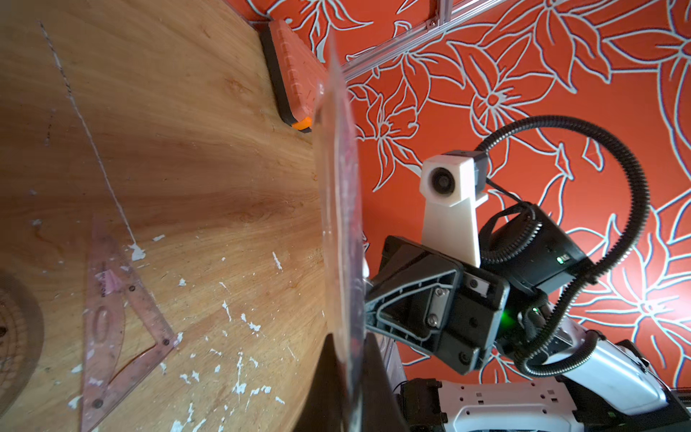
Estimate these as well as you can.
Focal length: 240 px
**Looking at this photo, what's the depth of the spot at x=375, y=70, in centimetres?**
Close to 76.0 centimetres.

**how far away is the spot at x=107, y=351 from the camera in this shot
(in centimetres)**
16.6 centimetres.

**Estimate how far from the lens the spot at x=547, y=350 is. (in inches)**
The depth is 8.2 inches.

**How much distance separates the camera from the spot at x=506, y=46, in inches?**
About 25.3 inches from the camera.

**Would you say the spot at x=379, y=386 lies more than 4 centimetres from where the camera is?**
yes

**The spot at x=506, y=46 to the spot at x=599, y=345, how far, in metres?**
Roughly 0.690 metres.

